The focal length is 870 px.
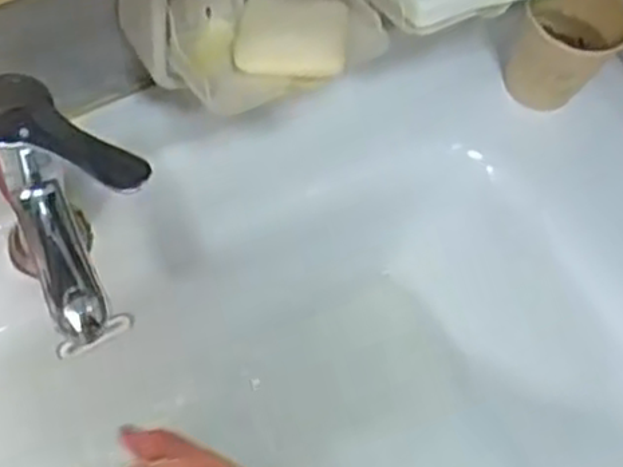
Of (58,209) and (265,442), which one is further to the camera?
(265,442)

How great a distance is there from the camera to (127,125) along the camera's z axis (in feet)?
1.916

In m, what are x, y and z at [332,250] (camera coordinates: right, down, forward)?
(0.016, 0.013, 0.683)

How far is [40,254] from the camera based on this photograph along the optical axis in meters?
0.462

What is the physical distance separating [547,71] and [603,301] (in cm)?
16.7

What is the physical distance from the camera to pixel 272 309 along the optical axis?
0.677 meters

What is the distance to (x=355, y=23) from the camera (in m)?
0.509

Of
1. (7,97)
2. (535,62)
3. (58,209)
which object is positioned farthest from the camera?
(535,62)

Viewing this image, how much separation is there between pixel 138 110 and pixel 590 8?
0.322 m

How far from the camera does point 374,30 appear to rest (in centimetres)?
50.9

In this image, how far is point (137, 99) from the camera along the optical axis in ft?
1.908

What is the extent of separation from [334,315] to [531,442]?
0.558ft

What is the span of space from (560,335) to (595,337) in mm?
23

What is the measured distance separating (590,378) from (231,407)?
0.847 ft

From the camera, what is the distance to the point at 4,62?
1.652 ft

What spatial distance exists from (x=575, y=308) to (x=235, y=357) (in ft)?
0.819

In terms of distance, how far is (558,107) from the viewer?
0.671 m

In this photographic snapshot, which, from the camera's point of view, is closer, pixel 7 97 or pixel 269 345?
pixel 7 97

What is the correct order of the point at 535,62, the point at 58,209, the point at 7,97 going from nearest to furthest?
the point at 7,97, the point at 58,209, the point at 535,62

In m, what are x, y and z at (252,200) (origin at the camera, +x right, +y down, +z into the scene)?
(-0.045, -0.025, 0.656)

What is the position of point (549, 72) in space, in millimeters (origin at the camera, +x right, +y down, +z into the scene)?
(164, -112, 631)

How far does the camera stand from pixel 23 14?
48.6 cm

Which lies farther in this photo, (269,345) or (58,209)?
(269,345)
